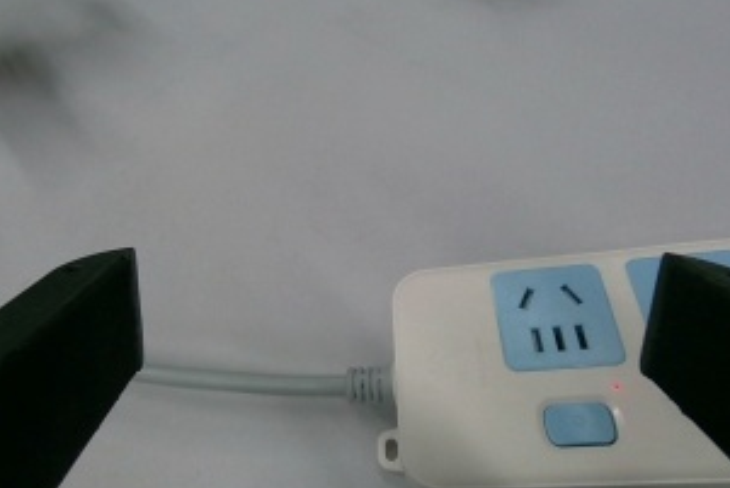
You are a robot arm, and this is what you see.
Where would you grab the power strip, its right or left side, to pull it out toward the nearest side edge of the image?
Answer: Right.
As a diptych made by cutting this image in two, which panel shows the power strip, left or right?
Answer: Right.
